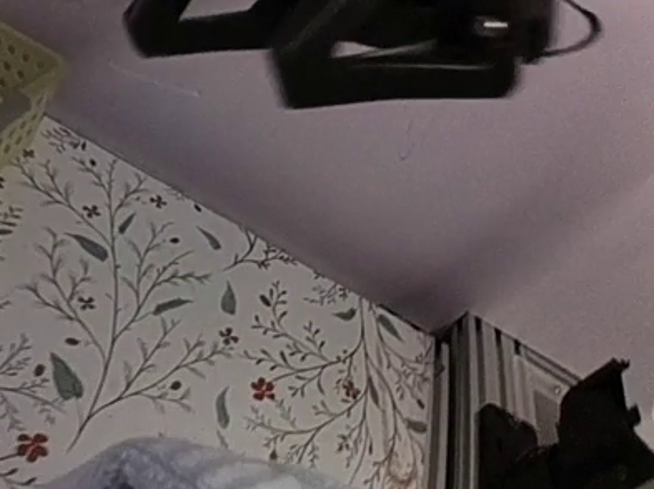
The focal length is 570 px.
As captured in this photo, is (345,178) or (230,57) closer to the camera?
(230,57)

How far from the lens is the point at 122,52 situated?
1.552 ft

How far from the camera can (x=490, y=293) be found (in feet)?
1.892

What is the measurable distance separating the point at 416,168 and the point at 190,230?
0.680 ft

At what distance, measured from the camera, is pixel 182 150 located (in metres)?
0.521

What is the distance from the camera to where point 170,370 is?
13.69 inches

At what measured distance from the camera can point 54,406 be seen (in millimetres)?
285

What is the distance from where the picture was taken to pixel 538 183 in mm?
497

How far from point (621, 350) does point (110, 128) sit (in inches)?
23.97

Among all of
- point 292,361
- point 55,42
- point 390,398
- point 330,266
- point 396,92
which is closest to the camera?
point 396,92

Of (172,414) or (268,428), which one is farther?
(268,428)

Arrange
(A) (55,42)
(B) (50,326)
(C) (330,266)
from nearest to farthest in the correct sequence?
(B) (50,326) < (A) (55,42) < (C) (330,266)

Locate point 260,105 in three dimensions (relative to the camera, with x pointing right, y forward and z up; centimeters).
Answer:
(-5.8, 48.9, 12.3)

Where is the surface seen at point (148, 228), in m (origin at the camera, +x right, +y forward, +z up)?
(-0.137, 0.423, 0.012)

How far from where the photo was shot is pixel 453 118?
474mm

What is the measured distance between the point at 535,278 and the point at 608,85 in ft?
0.687

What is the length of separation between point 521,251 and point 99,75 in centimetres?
44.2

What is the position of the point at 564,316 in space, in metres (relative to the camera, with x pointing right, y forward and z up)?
(0.261, 0.582, -0.079)

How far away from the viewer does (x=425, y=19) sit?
0.483 ft

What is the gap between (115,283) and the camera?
0.370 metres

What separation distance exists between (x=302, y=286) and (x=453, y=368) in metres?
0.180

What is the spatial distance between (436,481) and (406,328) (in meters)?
0.150

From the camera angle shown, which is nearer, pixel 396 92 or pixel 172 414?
pixel 396 92
